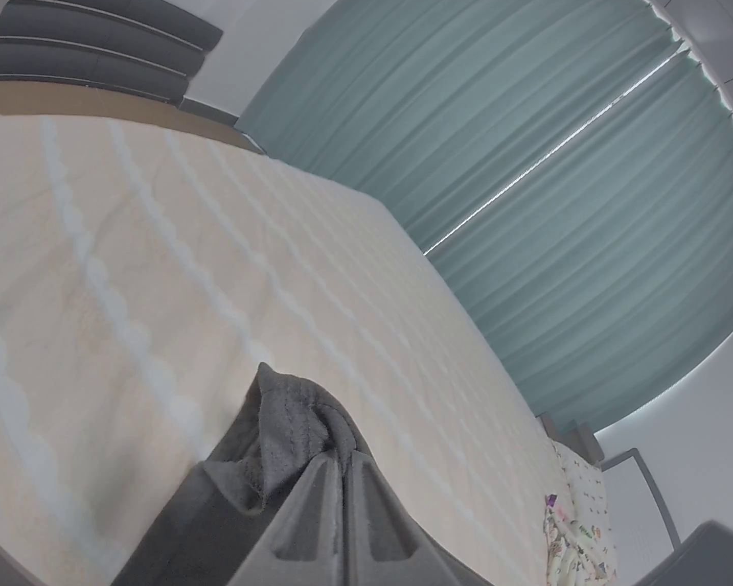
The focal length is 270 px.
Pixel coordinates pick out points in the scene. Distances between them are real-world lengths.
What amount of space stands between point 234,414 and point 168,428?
0.044 metres

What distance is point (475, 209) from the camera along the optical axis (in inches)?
56.08

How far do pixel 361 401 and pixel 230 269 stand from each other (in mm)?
177

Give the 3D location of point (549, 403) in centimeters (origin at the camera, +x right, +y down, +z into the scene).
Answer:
(125.3, 71.0, 149.9)

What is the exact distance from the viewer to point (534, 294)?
1.401 metres

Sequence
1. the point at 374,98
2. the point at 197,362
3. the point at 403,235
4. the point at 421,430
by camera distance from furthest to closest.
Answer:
the point at 374,98
the point at 403,235
the point at 421,430
the point at 197,362

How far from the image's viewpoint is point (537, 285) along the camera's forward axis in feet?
4.551

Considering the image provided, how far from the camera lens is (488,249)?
144.1cm

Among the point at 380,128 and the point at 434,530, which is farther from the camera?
the point at 380,128

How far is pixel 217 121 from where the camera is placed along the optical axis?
1.743 metres

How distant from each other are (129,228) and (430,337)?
0.501 metres

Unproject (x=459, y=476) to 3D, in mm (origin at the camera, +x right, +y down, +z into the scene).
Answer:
(128, 239, 293)

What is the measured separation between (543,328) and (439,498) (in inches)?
60.31

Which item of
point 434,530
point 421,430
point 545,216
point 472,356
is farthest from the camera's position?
point 545,216

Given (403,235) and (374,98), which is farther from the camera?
(374,98)

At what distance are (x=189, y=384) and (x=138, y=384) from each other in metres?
0.030

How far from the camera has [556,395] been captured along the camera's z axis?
1.472 meters

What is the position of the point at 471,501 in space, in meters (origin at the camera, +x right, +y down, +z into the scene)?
(0.147, 0.273, 0.279)

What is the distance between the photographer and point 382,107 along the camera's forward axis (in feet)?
4.856

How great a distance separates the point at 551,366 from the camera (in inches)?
56.92

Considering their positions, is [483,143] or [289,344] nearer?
[289,344]

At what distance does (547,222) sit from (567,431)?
1406 millimetres

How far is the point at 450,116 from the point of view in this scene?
4.463ft
